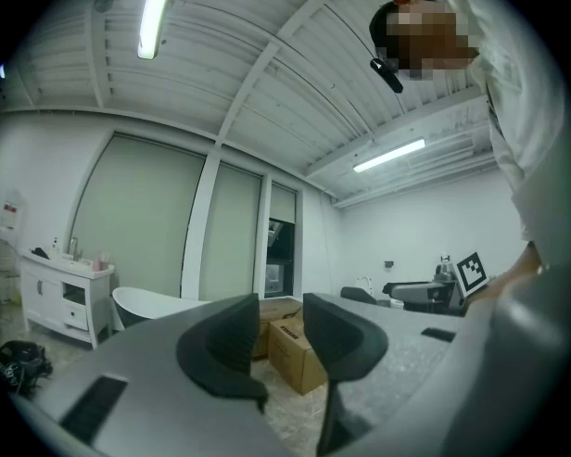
How far away from the viewer does the spot at pixel x=230, y=222 sit?
[1] 1.25 m [2] 2.07 m
2

How far does the camera sit from the spot at pixel x=325, y=216?
[1] 3.30 m [2] 2.34 m
1

Please report how much more distance separates the camera from the spot at pixel x=395, y=205 than from the spot at pixel x=332, y=136.
[1] 0.80 m [2] 1.62 m
1

